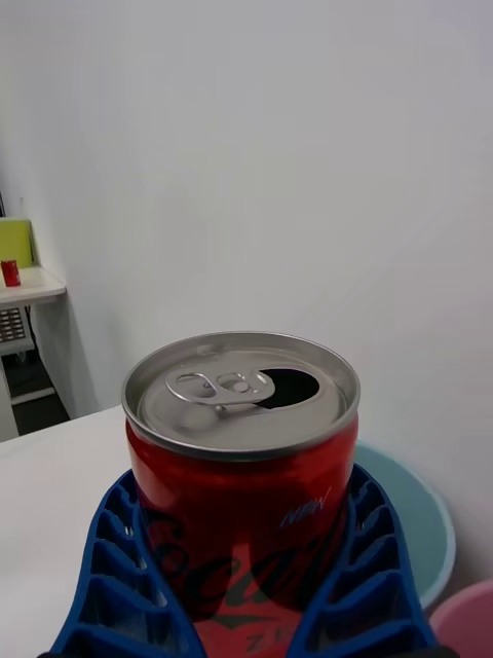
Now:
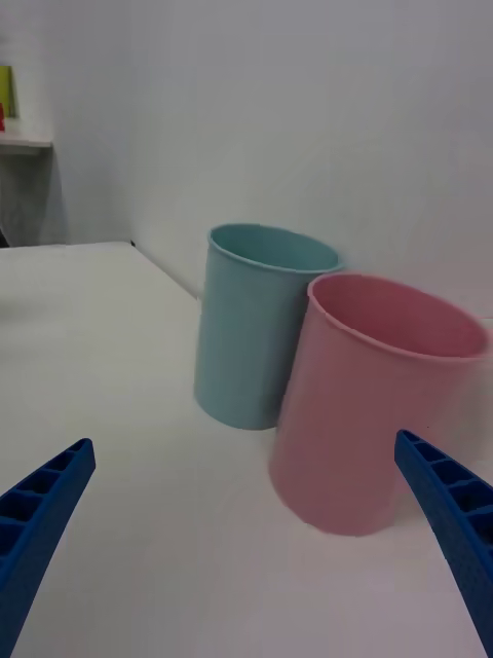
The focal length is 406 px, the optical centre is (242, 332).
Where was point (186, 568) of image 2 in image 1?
out of view
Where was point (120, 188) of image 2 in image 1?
[125, 338]
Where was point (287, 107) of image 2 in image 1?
[291, 250]
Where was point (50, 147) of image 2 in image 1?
[65, 293]
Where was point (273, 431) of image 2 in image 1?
out of view
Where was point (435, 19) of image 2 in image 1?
out of view
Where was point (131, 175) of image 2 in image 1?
[133, 324]
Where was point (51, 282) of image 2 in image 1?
[40, 492]
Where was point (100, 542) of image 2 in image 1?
out of view
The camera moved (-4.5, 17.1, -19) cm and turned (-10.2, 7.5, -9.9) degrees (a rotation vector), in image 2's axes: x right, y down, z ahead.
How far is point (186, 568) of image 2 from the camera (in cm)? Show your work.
Match in image 1: out of view, so can't triangulate
Estimated depth ≈ 35.1 cm
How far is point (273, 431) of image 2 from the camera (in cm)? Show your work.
Match in image 1: out of view, so can't triangulate
Estimated depth ≈ 52.3 cm
